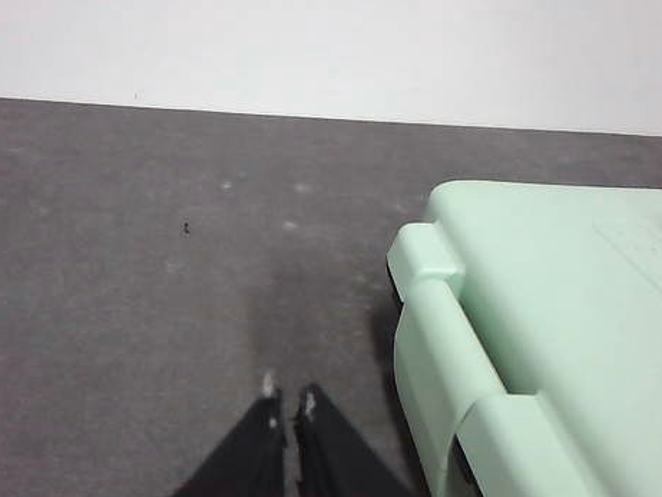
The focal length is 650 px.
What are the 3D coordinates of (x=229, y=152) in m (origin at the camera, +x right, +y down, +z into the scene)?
(-0.093, -0.089, 0.597)

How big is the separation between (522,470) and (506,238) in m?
0.133

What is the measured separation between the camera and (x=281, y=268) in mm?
426

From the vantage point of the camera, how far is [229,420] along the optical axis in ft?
0.986

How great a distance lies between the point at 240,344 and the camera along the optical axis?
1.153 feet

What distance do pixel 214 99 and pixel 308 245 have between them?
0.302 m

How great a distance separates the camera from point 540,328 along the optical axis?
9.59 inches

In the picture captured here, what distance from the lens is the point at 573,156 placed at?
690 millimetres

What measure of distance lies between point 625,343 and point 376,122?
518 mm

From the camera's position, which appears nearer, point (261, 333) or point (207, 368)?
point (207, 368)

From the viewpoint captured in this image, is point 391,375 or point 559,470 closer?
point 559,470

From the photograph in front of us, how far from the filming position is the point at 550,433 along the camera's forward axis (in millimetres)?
206

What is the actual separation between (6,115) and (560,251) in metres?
0.541

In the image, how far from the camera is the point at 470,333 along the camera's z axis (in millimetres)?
260

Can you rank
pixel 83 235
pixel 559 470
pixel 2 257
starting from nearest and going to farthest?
pixel 559 470, pixel 2 257, pixel 83 235

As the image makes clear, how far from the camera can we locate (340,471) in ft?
0.286

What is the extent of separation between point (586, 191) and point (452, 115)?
1.294ft

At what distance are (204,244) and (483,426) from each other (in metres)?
0.272

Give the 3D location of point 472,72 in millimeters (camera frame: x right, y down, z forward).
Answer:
(152, -191, 718)

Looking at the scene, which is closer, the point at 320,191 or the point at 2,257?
the point at 2,257

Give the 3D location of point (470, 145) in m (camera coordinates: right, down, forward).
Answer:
(0.145, -0.107, 0.688)

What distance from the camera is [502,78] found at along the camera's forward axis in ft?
2.384

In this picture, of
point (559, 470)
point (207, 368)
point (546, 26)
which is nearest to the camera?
point (559, 470)
